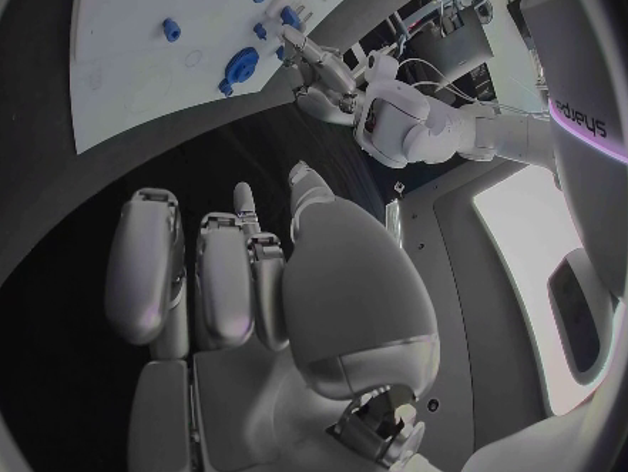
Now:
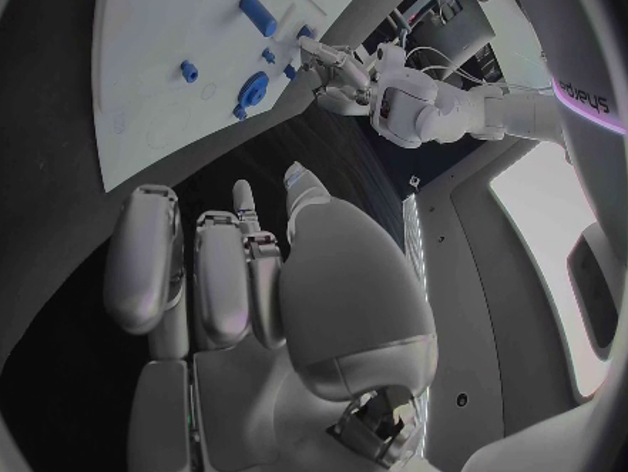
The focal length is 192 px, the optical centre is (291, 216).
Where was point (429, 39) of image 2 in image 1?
[426, 49]
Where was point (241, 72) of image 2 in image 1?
[229, 43]
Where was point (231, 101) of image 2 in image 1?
[217, 74]
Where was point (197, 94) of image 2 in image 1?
[180, 60]
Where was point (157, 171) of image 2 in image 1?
[134, 139]
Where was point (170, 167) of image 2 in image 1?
[148, 136]
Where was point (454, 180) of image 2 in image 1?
[439, 191]
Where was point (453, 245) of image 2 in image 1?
[432, 254]
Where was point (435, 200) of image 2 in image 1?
[417, 208]
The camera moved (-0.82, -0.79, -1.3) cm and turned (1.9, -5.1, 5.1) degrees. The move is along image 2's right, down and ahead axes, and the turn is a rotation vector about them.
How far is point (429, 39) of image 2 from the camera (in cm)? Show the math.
Same point in image 1: (426, 49)
Lens distortion: too large to triangulate
Depth ~ 95.3 cm
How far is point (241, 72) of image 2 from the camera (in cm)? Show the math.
Same point in image 1: (229, 43)
Lens distortion: too large to triangulate
Depth ~ 23.8 cm
